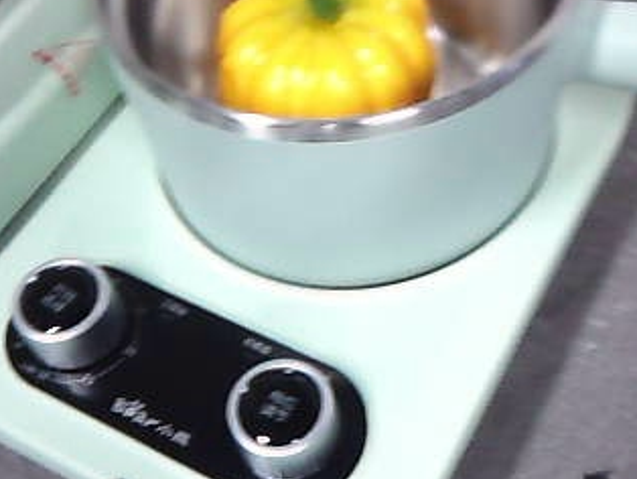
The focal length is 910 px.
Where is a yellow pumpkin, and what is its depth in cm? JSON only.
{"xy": [325, 37], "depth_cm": 31.3}
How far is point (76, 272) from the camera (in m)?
0.31
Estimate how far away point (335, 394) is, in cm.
29.4
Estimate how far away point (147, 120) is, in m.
0.28
